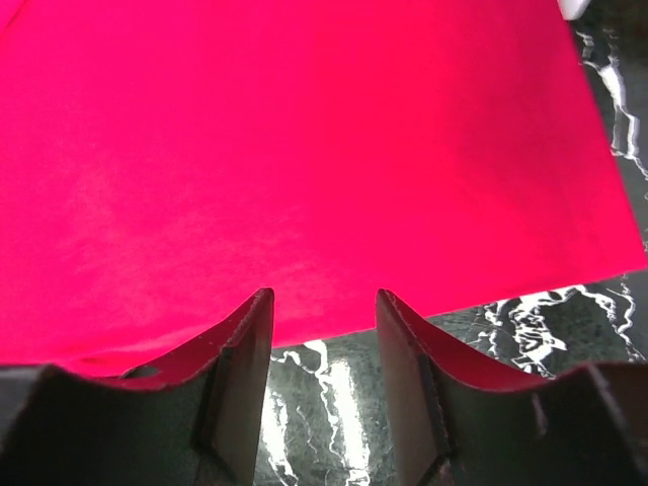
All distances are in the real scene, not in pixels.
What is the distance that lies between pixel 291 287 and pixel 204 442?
179mm

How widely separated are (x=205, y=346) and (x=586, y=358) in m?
0.210

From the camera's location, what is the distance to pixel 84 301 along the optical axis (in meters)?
0.307

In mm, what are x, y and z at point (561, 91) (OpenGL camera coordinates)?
(95, 64, -160)

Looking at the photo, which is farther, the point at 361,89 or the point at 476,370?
the point at 361,89

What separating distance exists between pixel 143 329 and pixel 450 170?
0.249m

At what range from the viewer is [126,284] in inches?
11.28

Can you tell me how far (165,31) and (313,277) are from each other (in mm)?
152

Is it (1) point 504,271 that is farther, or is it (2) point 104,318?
(2) point 104,318

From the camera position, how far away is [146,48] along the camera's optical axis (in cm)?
20.6

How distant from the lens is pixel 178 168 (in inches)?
9.17

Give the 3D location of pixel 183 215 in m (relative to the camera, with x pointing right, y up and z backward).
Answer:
(-0.090, 0.020, -0.246)

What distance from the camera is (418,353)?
8.7 centimetres

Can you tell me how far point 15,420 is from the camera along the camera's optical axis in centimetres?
3.2

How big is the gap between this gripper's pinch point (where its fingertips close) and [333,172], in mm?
82

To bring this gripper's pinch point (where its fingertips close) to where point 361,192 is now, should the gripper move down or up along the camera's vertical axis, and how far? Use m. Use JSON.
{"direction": "up", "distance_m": 0.048}

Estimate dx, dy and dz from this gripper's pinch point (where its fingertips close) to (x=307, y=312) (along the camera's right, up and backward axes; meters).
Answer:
(-0.011, -0.021, -0.099)

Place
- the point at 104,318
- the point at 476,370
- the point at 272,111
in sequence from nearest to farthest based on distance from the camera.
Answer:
the point at 476,370 → the point at 272,111 → the point at 104,318

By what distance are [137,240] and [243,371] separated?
205 mm

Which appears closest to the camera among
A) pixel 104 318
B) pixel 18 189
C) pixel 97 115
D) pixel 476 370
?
pixel 476 370

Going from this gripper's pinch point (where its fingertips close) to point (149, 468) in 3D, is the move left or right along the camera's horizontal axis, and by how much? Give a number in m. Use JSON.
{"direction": "left", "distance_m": 0.023}

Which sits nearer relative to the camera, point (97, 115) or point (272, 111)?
point (272, 111)

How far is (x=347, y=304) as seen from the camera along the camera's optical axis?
0.238 meters

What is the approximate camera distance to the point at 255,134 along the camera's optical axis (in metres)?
0.209

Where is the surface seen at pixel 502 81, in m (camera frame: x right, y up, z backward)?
(0.073, 0.070, -0.165)

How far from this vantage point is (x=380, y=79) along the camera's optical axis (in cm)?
18.1

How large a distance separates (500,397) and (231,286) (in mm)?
231
